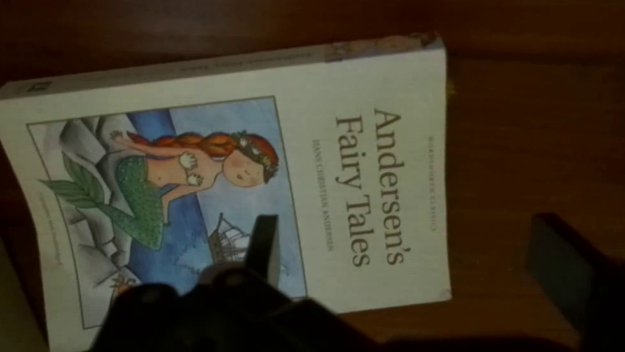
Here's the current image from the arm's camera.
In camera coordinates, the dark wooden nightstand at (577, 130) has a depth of 23.0 centimetres.
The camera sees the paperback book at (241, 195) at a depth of 22.0 centimetres.
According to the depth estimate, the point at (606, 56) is 21.0 centimetres from the camera.
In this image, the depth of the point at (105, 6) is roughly 20.5 centimetres.
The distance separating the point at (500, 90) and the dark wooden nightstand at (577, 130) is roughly 4.7 centimetres.
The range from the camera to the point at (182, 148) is 21.2 centimetres.
